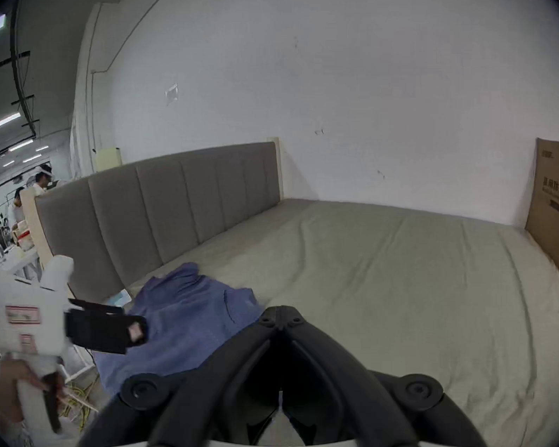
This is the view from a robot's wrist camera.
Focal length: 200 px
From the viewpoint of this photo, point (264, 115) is 43.9 in away.
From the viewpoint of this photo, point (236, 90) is 44.8 in away.
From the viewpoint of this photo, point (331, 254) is 22.4 in away.
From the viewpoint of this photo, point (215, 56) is 43.2 in away.
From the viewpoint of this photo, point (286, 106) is 40.4 in away.
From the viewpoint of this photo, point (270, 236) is 28.9 in away.
